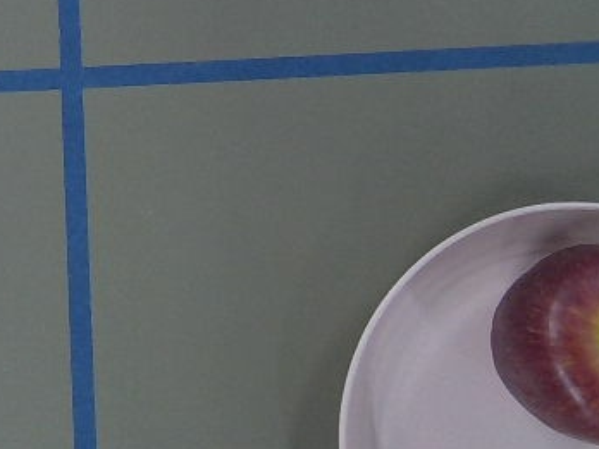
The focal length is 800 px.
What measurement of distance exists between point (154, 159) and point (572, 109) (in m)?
0.195

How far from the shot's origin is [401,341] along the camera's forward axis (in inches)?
14.16

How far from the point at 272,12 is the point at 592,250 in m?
0.174

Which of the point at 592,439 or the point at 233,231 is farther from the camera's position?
the point at 233,231

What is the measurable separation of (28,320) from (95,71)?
120mm

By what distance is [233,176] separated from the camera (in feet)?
1.210

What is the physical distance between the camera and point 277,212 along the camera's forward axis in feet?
1.213

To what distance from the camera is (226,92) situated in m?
0.370

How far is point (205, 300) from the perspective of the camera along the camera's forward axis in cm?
36.6

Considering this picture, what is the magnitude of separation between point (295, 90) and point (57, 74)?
111 millimetres

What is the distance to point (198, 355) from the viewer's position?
36.4 centimetres

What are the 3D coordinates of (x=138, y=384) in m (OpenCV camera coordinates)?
(-0.074, 0.073, 0.362)

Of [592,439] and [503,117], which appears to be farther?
[503,117]

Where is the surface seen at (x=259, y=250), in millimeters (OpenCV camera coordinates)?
(-19, 12, 368)

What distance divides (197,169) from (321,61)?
7.7cm

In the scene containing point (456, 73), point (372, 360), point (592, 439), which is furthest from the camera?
point (456, 73)

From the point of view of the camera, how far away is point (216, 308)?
0.366m

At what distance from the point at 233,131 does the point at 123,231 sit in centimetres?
6.9

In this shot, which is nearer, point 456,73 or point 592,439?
point 592,439

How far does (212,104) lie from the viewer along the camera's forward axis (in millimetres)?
369

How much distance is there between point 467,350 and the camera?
0.367 metres

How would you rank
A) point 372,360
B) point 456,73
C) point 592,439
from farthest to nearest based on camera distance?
point 456,73 → point 372,360 → point 592,439

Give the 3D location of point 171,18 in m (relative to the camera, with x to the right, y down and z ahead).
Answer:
(-0.060, -0.097, 0.369)
